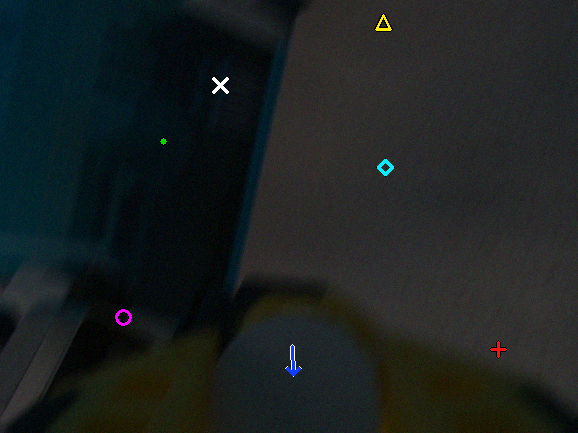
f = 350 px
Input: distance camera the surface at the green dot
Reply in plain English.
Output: It's roughly 657 millimetres from the lens.
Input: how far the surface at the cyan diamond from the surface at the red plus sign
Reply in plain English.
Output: Close to 213 millimetres.
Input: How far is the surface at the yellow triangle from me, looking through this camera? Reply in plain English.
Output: Around 443 millimetres.
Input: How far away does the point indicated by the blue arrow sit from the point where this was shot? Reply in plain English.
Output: It's roughly 82 millimetres from the lens.
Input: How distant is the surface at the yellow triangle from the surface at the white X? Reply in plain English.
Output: I get 358 millimetres.
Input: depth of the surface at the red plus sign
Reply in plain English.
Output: Around 264 millimetres.
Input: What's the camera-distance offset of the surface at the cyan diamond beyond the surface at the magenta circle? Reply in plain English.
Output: About 264 millimetres further away.
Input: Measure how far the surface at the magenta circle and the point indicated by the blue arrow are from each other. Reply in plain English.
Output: It's about 84 millimetres.
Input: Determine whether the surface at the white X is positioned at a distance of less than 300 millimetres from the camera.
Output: No.
